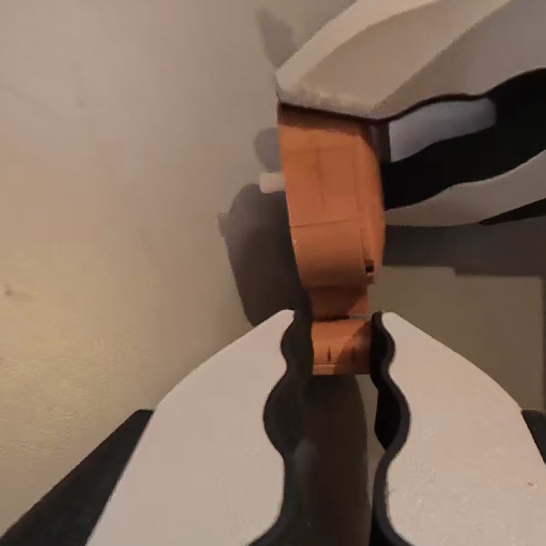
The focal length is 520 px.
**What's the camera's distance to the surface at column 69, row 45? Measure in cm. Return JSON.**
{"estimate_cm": 15.8}

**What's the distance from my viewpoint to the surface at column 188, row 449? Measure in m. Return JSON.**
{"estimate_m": 0.083}

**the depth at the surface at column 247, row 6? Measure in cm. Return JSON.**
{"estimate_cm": 19.0}

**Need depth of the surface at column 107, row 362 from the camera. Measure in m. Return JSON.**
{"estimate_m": 0.131}

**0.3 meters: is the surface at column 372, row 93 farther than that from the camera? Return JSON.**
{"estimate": false}

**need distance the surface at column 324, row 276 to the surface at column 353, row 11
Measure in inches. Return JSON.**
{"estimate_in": 2.2}

